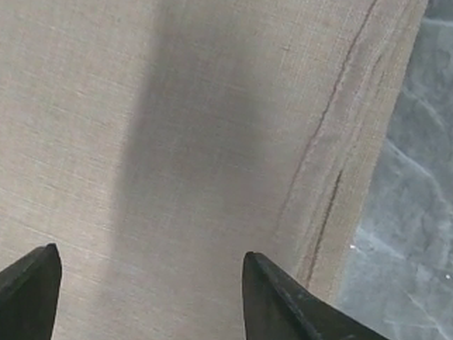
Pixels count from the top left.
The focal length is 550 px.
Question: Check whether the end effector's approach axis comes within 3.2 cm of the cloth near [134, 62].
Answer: yes

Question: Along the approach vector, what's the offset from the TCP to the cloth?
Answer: about 7 cm

